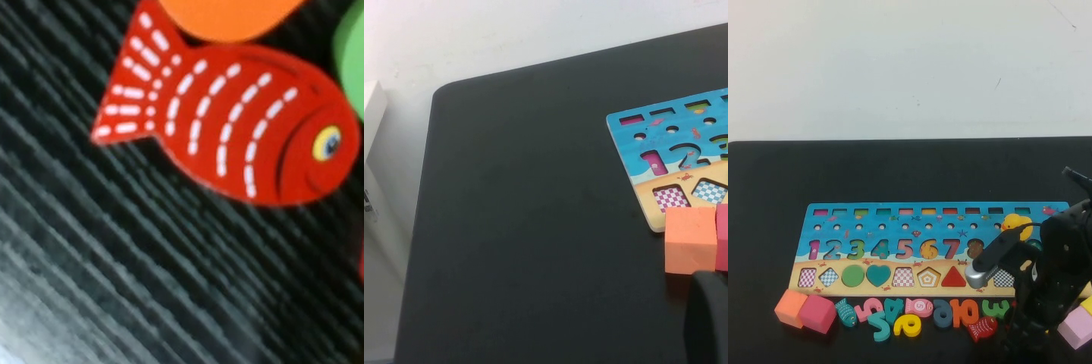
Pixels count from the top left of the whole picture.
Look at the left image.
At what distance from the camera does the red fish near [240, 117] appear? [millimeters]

106

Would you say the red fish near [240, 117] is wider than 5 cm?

Nope.

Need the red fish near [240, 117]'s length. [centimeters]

3.8

